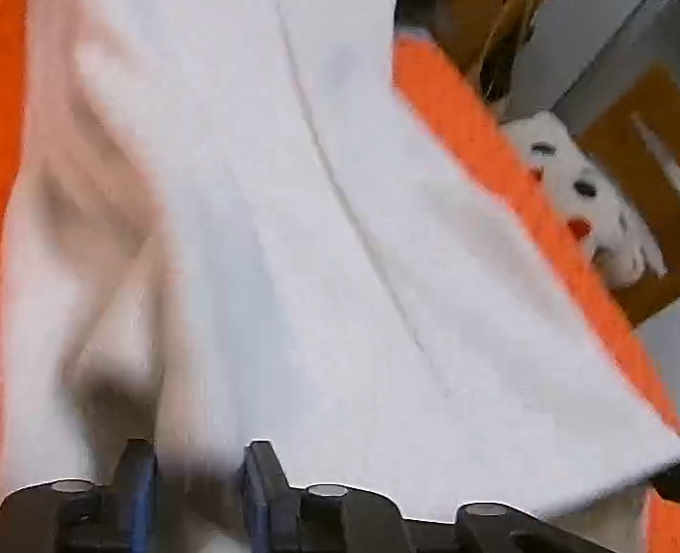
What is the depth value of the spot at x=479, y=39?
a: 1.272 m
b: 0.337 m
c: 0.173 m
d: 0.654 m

a

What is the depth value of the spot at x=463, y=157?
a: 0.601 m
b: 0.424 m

a

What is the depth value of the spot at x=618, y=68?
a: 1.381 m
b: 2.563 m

a

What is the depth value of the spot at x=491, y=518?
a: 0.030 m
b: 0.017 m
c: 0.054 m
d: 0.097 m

d

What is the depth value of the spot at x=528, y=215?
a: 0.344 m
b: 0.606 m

b

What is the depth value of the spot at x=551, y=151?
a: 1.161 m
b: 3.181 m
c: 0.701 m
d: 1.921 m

a

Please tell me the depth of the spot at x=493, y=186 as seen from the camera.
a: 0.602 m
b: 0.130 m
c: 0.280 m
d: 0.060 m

a

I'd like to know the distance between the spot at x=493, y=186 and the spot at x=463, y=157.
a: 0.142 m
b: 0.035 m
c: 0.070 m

b

